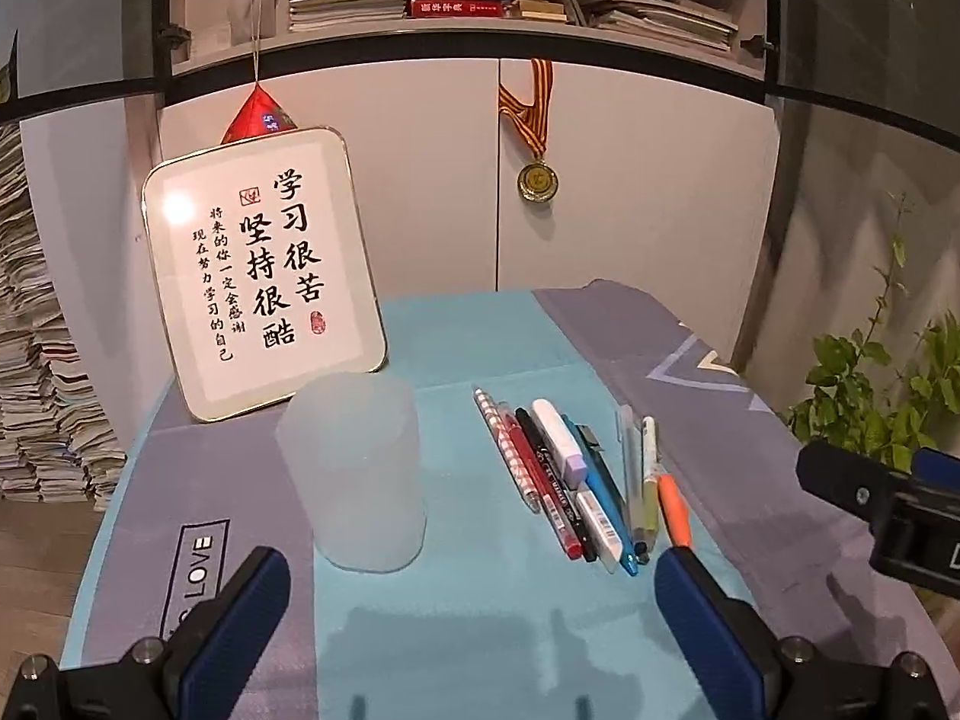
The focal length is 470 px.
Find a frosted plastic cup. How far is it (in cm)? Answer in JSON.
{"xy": [347, 434], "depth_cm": 25.2}
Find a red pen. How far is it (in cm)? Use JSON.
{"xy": [567, 537], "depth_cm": 27.7}
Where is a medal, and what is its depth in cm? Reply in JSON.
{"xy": [537, 180], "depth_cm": 64.1}
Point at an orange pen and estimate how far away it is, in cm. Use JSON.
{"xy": [673, 503], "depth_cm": 29.2}
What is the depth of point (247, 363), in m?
0.37
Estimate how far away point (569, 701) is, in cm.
20.1
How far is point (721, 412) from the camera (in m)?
0.38
